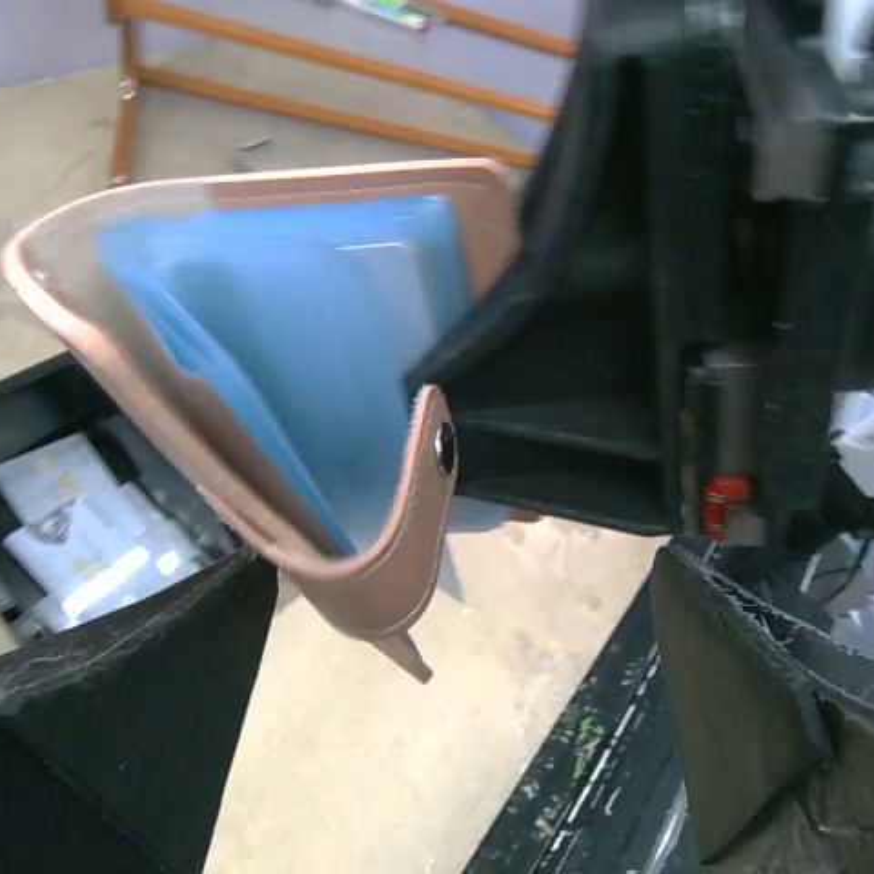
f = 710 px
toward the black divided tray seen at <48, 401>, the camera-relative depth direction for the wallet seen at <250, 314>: farther
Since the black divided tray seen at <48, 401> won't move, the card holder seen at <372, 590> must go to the left in the image to meet it.
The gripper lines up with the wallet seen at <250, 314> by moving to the left.
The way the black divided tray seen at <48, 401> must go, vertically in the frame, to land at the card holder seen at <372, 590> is down.
